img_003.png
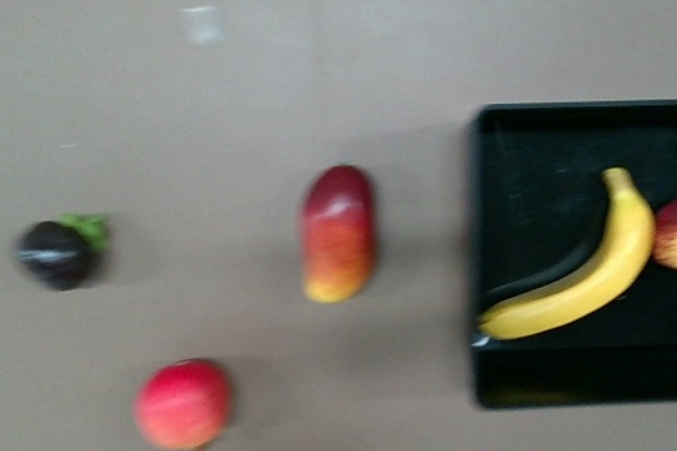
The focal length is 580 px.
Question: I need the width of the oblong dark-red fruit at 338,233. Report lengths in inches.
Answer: Roughly 2.5 in.

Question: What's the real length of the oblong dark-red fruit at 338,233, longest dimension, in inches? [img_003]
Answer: Roughly 4.5 in.

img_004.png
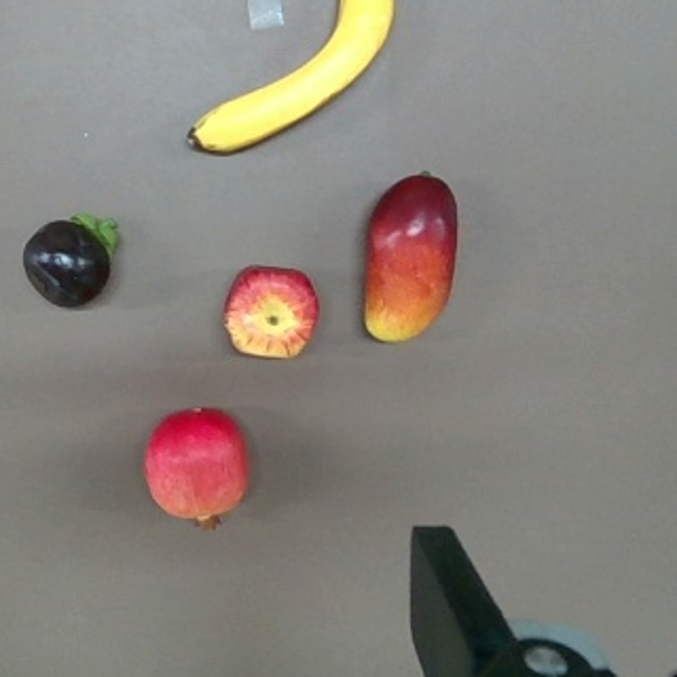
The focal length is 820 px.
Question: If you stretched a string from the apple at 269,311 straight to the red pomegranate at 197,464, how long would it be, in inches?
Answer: Roughly 4.6 in.

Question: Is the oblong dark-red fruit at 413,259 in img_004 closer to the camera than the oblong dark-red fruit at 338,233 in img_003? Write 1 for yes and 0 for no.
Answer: 0

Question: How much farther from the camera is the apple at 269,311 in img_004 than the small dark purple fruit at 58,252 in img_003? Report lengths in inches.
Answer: 3.6 in.

